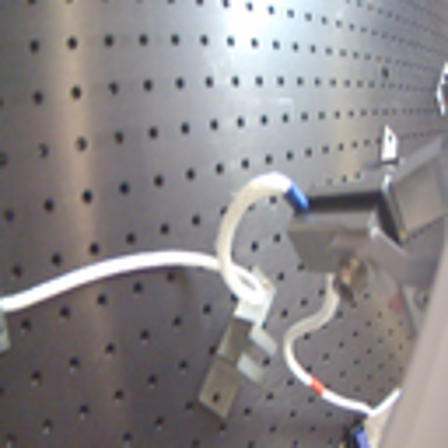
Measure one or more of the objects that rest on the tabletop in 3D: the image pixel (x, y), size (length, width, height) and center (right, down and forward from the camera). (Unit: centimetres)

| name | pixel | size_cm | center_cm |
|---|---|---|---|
| metal bracket | [232, 362] | [8.8, 3.1, 2.8] | [1.8, 6.8, 26.5] |

